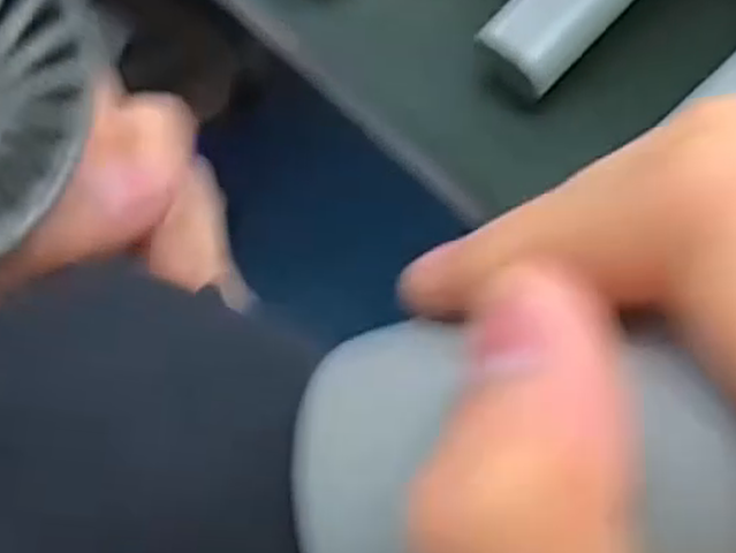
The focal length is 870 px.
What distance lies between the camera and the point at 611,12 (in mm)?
325

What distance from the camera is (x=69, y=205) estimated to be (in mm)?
159

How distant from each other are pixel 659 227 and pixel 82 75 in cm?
9.8

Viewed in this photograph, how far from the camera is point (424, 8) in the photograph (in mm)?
361

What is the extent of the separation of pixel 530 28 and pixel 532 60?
1.3 cm

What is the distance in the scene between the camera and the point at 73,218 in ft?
0.52

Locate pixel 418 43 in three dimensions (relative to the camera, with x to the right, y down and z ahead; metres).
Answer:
(0.021, -0.095, 0.359)

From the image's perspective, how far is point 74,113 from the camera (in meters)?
0.15

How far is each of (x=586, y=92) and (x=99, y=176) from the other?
212 mm

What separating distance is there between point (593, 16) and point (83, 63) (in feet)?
0.74

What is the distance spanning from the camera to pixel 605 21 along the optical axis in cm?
32.4

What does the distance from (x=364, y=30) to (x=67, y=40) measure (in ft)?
0.79

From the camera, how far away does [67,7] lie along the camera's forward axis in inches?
5.46

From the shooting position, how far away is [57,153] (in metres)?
0.15

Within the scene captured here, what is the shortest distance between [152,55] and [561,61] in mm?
599

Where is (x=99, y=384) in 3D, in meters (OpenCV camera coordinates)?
(-0.045, 0.018, 0.151)

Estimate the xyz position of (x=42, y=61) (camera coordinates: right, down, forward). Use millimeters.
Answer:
(-49, -33, 139)

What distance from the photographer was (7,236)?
0.477 ft
